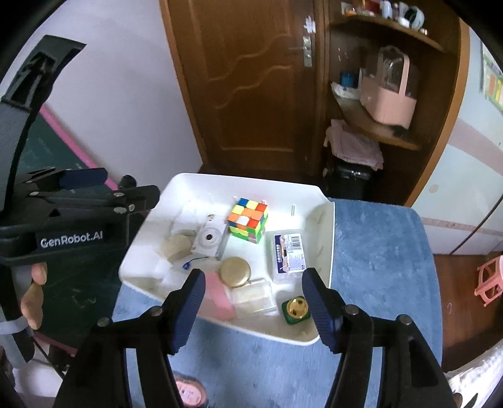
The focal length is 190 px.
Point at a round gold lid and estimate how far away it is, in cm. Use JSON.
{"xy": [235, 271], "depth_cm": 31.7}
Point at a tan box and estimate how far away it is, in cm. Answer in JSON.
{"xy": [177, 246], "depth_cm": 34.4}
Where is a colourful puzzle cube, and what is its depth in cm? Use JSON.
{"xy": [248, 223], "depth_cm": 32.0}
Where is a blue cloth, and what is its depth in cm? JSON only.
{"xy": [378, 250], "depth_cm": 31.9}
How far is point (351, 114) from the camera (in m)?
0.598
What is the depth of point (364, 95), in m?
0.595
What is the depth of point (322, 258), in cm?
28.9
